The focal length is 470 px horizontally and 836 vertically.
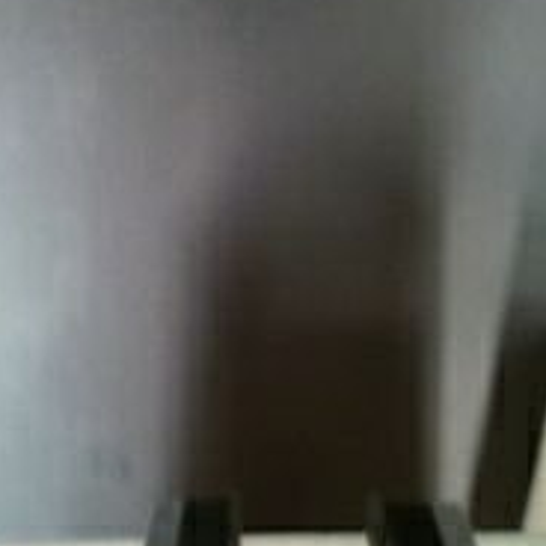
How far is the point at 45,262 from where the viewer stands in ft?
0.387

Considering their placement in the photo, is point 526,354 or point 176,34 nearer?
point 176,34

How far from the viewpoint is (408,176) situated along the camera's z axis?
0.377 ft

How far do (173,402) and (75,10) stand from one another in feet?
0.199

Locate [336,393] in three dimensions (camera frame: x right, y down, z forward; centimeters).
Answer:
(1.8, 1.9, 13.0)

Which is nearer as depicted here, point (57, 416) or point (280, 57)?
point (280, 57)

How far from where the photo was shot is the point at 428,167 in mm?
115

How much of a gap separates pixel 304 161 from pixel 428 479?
0.220ft

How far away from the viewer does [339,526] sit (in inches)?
5.57

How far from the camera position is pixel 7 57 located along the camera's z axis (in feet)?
0.346

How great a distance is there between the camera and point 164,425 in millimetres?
131

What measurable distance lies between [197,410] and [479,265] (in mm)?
78

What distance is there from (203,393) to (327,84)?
5.7 cm

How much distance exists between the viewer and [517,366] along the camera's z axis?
129mm

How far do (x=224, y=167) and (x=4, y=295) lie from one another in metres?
0.060

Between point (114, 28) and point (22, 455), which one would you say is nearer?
point (114, 28)

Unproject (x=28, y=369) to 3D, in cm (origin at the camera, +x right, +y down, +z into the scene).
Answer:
(-6.5, 1.4, 12.5)

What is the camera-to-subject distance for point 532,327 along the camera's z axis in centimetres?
12.6

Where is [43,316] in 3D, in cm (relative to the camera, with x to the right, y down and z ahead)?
(-5.9, 0.6, 12.1)

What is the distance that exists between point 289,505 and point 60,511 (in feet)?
0.220

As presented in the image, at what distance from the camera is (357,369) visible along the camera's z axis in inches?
5.04
